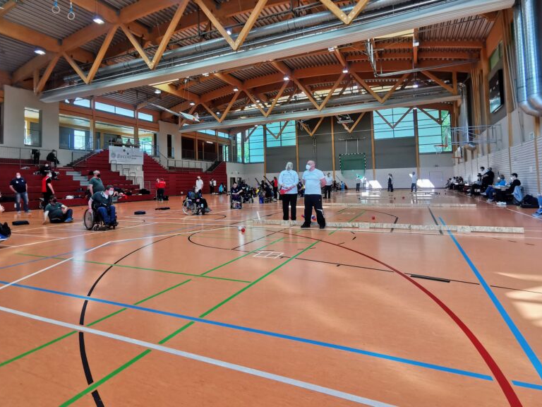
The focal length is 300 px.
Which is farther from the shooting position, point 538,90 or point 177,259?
point 538,90

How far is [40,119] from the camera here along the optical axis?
63.0 ft

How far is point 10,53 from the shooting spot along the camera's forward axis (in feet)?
52.8

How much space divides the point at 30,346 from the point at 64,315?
509 millimetres

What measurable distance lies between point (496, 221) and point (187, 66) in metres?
13.1

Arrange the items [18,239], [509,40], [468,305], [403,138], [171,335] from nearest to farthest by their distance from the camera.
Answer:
[171,335] → [468,305] → [18,239] → [509,40] → [403,138]

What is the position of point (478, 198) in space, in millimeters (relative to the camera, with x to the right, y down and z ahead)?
(11499, -298, 17589)

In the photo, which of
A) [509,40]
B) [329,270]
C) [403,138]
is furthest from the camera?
[403,138]

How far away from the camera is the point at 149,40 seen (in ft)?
51.5

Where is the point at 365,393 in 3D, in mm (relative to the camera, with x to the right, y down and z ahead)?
(465, 942, 1526)

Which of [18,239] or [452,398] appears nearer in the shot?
[452,398]

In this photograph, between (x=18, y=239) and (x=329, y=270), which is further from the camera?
(x=18, y=239)

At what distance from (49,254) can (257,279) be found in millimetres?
3855

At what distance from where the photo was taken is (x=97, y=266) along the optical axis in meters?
4.02

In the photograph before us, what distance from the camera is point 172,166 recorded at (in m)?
30.0

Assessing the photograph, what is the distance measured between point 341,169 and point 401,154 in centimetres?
641

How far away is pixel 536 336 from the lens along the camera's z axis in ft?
7.09

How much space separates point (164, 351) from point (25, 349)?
3.15 ft

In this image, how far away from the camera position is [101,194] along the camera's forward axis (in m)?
7.55

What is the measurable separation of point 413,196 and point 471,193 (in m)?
3.15

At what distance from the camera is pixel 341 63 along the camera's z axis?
67.4 feet

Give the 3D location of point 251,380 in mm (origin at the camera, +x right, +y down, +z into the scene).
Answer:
(-110, 951, 1604)

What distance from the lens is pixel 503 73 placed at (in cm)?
1477
